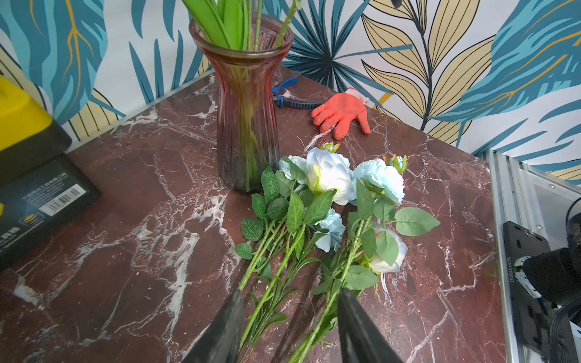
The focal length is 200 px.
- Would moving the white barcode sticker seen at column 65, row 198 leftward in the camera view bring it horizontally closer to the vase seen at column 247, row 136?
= no
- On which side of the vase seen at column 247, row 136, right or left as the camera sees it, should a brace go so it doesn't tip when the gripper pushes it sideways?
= left
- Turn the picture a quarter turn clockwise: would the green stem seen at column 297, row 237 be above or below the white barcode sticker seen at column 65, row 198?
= below
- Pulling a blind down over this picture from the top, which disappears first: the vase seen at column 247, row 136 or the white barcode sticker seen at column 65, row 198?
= the vase
